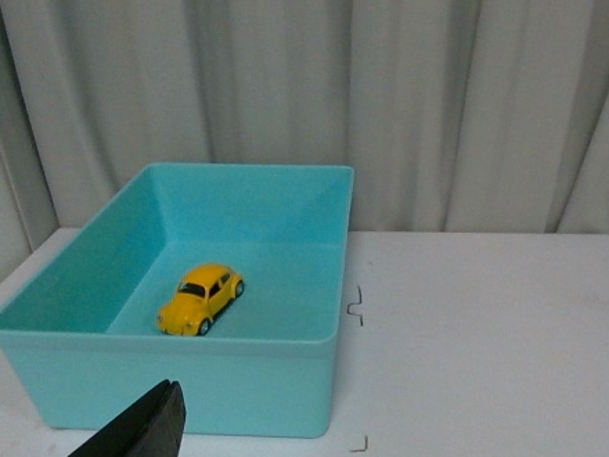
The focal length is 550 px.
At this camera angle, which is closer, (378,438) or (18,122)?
(378,438)

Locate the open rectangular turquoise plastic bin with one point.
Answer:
(197, 387)

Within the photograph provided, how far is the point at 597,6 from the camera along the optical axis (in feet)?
1.724

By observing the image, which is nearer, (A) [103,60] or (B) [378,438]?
(B) [378,438]

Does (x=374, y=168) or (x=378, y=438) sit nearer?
(x=378, y=438)

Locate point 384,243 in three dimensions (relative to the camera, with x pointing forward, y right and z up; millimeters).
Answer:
(664, 97, -18)

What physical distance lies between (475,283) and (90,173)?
439 millimetres

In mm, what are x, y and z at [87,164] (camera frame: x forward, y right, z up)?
(618, -232, 68)

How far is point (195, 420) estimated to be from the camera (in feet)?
1.328

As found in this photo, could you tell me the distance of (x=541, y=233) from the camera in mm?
690

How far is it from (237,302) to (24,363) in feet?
0.727

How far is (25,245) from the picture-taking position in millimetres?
661

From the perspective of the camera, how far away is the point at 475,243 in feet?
2.186

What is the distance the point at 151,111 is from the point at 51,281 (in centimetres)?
22.0

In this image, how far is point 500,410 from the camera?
426mm

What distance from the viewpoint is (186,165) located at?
612mm

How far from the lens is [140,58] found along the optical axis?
57.1 cm

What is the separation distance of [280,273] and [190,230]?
121 mm
